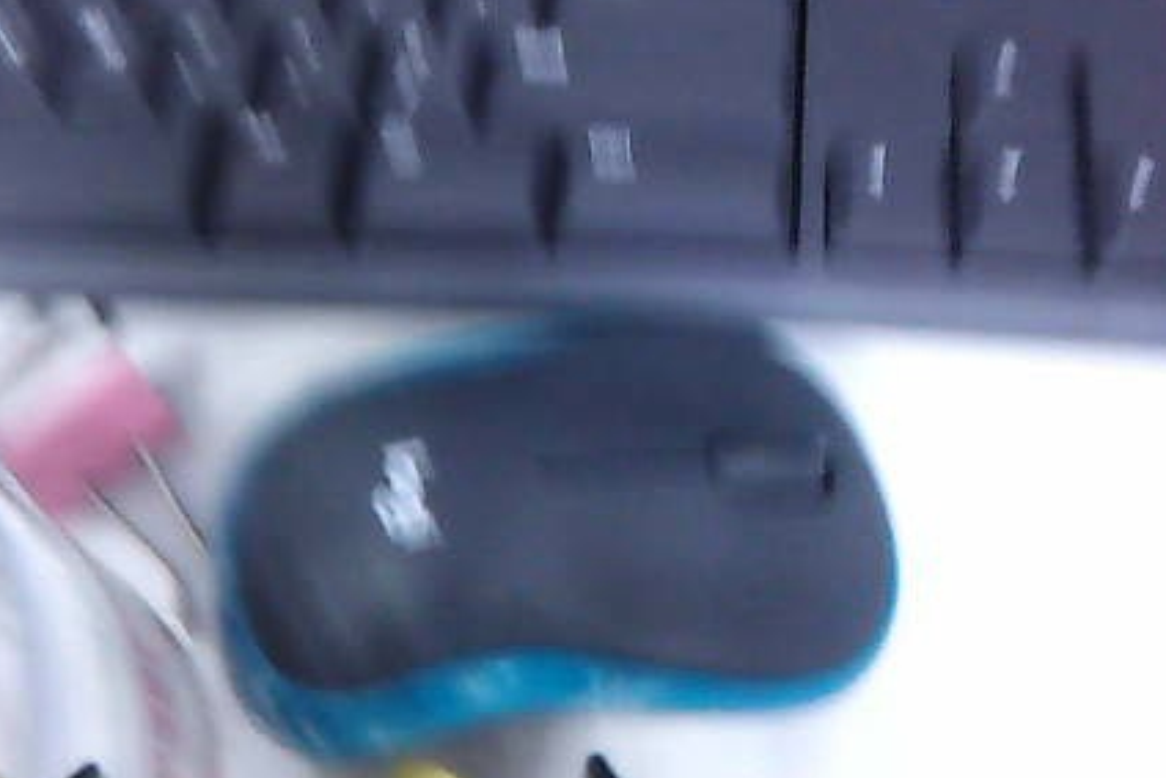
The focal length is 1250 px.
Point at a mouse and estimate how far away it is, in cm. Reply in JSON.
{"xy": [570, 512], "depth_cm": 15.9}
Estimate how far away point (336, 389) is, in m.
0.18
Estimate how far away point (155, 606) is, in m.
0.19
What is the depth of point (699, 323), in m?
0.19
